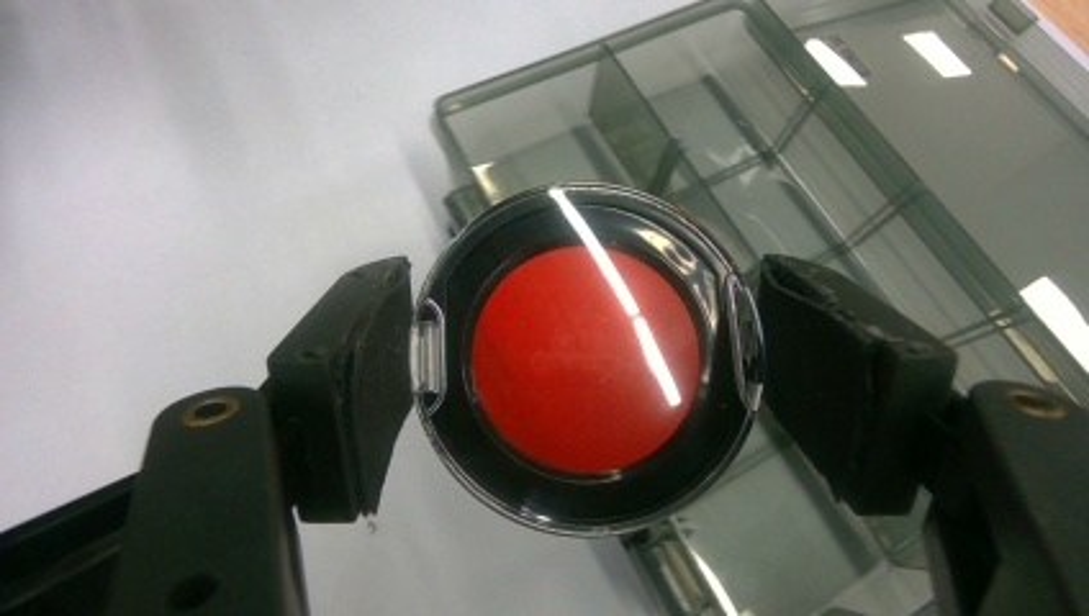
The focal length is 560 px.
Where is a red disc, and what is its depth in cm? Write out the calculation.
Location: (584, 334)
Opposite edges: (473, 360), (697, 360)
Span in the image = 697 - 473 = 224 px
True span ~ 3.4 cm
Depth = focal length * true span / span in the image = 560 * 3.4 / 224 = 8.5 cm
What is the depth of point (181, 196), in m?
0.209
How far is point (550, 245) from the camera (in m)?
0.089
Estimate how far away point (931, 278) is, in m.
0.193
